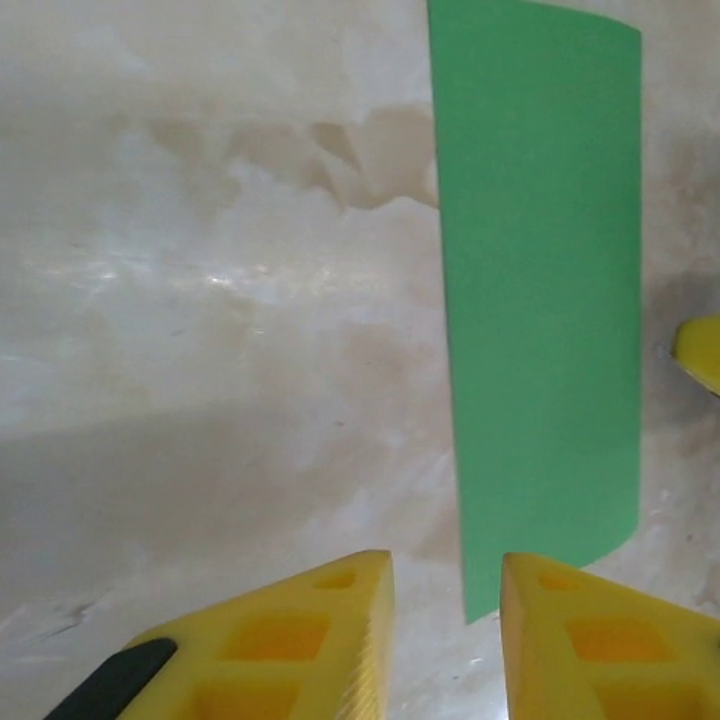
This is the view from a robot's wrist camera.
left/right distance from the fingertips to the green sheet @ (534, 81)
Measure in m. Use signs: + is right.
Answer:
0.03
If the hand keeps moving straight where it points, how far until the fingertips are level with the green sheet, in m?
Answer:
0.14
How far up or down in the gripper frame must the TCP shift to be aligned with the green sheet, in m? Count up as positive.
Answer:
0.07
